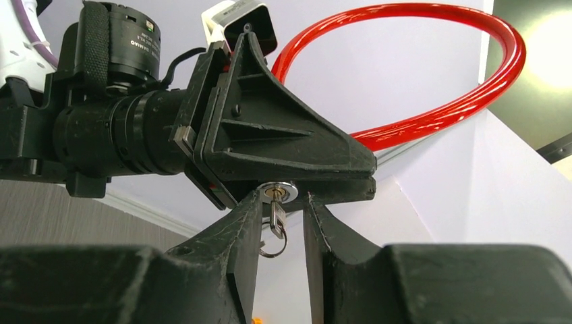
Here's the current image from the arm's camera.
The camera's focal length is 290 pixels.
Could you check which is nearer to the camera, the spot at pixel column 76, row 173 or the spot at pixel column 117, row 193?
the spot at pixel column 76, row 173

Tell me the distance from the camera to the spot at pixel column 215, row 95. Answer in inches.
roughly 6.3 inches

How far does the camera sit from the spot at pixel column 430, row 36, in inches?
roughly 26.1 inches

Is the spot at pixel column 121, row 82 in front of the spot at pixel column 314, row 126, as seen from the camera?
nope

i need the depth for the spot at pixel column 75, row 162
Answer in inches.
roughly 7.7 inches

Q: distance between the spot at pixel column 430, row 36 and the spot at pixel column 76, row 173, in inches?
roughly 28.6 inches

